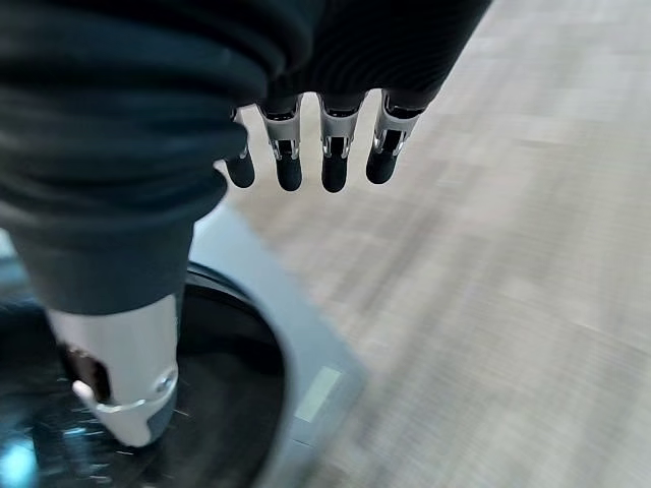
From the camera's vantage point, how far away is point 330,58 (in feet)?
0.24

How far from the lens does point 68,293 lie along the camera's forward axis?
0.186 ft

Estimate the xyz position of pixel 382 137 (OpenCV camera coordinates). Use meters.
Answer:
(0.034, -0.057, 0.150)

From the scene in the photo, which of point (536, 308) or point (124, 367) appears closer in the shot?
point (124, 367)

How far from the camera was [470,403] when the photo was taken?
559mm

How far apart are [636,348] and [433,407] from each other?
1.104ft

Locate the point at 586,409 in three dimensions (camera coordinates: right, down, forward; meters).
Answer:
(0.433, 0.235, 0.497)

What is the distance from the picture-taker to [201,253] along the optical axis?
29.6 centimetres

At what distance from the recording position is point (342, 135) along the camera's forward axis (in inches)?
5.90

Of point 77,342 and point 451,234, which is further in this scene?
point 451,234

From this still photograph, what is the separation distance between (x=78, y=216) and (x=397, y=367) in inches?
25.87

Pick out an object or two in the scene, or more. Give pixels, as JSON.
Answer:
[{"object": "dark ribbed cover", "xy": [122, 111]}]

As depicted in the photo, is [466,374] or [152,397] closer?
[152,397]

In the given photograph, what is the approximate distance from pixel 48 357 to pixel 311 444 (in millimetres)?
493

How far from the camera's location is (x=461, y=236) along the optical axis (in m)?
0.73

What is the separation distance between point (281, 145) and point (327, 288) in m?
0.64

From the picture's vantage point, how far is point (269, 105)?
121 millimetres

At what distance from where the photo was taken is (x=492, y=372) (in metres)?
0.57
